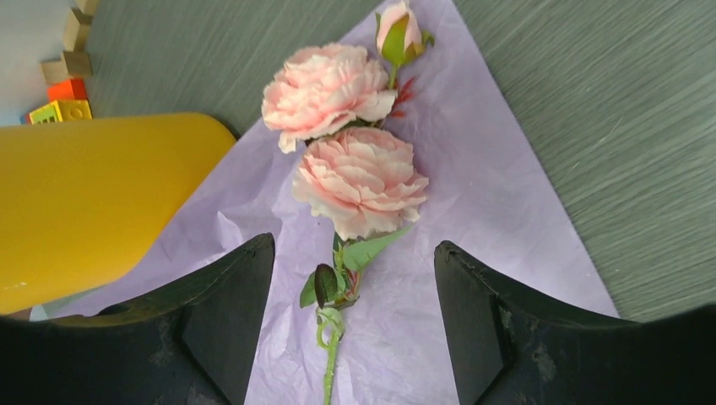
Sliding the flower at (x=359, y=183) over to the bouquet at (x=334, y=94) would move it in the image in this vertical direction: up.
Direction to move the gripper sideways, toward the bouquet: left.
